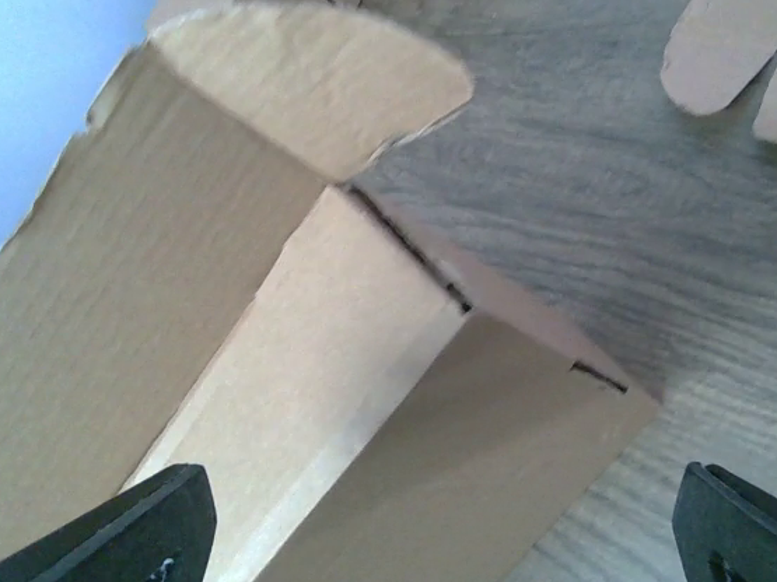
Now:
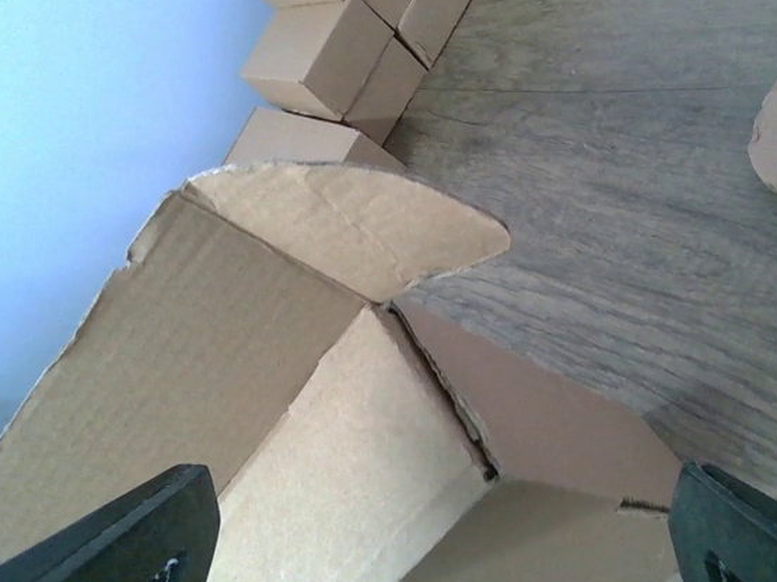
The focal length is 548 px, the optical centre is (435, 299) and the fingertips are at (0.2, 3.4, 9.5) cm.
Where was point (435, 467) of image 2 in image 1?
[412, 314]
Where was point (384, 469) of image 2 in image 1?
[361, 325]
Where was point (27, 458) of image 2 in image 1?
out of view
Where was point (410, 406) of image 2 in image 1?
[382, 265]
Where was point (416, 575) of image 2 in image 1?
[400, 415]
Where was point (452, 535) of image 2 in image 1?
[434, 371]
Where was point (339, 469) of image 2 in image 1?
[315, 336]
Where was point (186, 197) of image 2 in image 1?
[149, 55]
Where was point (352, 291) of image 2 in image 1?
[314, 170]
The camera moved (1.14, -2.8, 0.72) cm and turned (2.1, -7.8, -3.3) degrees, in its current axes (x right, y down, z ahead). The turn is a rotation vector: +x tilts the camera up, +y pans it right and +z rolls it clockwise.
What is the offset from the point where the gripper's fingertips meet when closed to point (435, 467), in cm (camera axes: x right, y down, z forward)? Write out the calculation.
In image 1: (412, 314)
Lens distortion: small
With the camera's turn undone = (412, 314) rotated by (-2.1, 7.8, 3.3) degrees = (485, 335)
Parallax in y = 335 - 467 = -132 px
Pixels from centre = 335 - 299 = 36 px
Depth = (focal length × move down - pixels from centre × move ahead) / parallax = (548 × (-2.8) - 36 × 0.72) / (-132) = (-1534.4 - 25.92) / (-132) = -1560.32 / (-132) = 11.8 cm
Right of the camera = (x - centre x) × depth / focal length = (435 - 435) × 11.8 / 548 = 0.0 cm
Down from the camera = (y - centre y) × depth / focal length = (467 - 299) × 11.8 / 548 = 3.6 cm
From the fingertips = (right, down, depth) - fingertips = (0.0, 3.6, 11.8) - (0.2, 3.4, 9.5) = (-0.2, 0.2, 2.3) cm
Would closing now pinch that exact spot? no
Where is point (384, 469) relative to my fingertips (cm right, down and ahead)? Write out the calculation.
In image 1: (361, 325)
Lens distortion: small
With the camera's turn undone = (361, 325) rotated by (-2.1, 7.8, 3.3) degrees = (434, 343)
Parallax in y = 343 - 469 = -126 px
Pixels from centre = 343 - 299 = 44 px
Depth = (focal length × move down - pixels from centre × move ahead) / parallax = (548 × (-2.8) - 44 × 0.72) / (-126) = (-1534.4 - 31.68) / (-126) = -1566.08 / (-126) = 12.4 cm
Right of the camera = (x - centre x) × depth / focal length = (384 - 435) × 12.4 / 548 = -1.2 cm
Down from the camera = (y - centre y) × depth / focal length = (469 - 299) × 12.4 / 548 = 3.8 cm
From the fingertips = (right, down, depth) - fingertips = (-1.2, 3.8, 12.4) - (0.2, 3.4, 9.5) = (-1.4, 0.4, 2.9) cm
Would closing now pinch that exact spot? no
